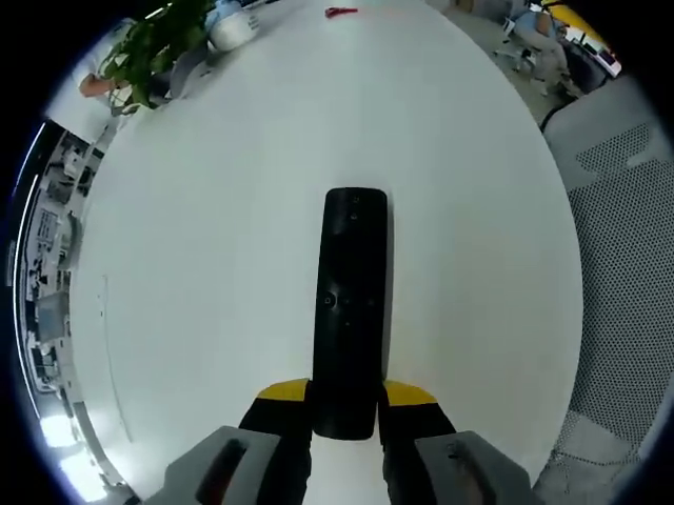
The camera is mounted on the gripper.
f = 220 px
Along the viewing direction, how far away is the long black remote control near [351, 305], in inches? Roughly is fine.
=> Along the camera's viewing axis, the long black remote control near [351, 305] is 5 inches out.
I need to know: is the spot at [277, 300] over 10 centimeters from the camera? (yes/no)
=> Yes.
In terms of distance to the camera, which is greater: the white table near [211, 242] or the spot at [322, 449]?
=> Between the white table near [211, 242] and the spot at [322, 449], the one lying at greater depth is the white table near [211, 242].
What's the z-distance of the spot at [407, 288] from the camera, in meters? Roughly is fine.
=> The estimated depth of the spot at [407, 288] from the camera is 0.13 meters.
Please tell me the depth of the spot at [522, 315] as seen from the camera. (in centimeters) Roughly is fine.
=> The spot at [522, 315] appears at a camera distance of 11 centimeters.
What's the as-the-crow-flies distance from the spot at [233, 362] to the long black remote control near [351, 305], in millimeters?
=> The distance from the spot at [233, 362] to the long black remote control near [351, 305] is 104 millimeters.
